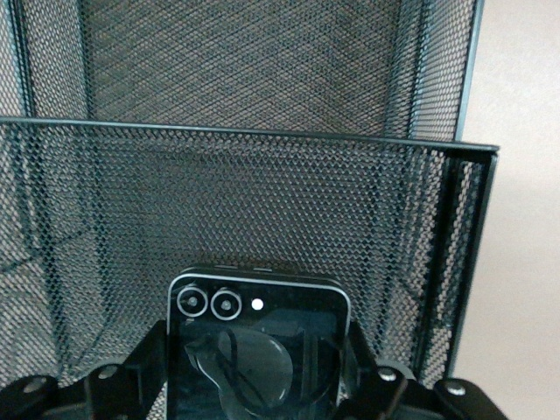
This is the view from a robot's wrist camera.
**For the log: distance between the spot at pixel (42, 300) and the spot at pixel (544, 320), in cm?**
41.9 centimetres

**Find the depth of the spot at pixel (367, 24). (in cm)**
25.2 centimetres

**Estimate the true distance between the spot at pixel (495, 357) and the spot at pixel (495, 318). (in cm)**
4.3 centimetres

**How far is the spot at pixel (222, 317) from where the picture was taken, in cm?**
13.1 centimetres

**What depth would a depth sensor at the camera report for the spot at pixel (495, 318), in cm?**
31.1 centimetres

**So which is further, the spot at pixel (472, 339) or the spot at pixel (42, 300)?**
the spot at pixel (472, 339)

